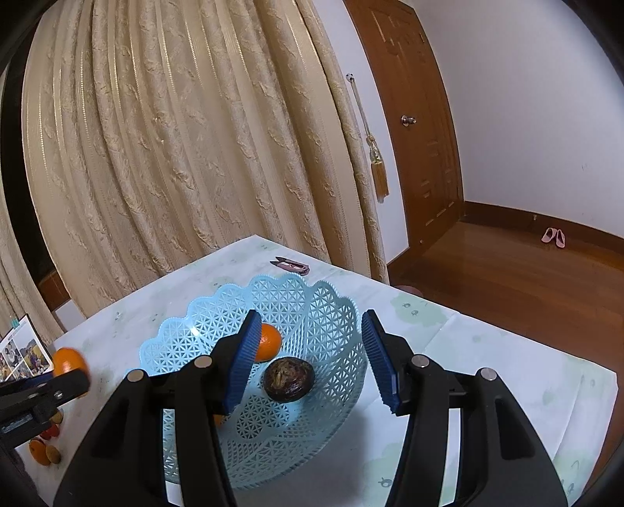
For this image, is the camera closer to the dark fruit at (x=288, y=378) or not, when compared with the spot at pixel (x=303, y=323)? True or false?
true
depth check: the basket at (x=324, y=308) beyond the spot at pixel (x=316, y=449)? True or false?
true
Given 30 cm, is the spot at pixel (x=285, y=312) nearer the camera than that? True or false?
true
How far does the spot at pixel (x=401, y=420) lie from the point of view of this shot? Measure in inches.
approx. 5.0 in
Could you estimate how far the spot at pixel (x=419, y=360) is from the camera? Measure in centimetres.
approx. 7.4 cm
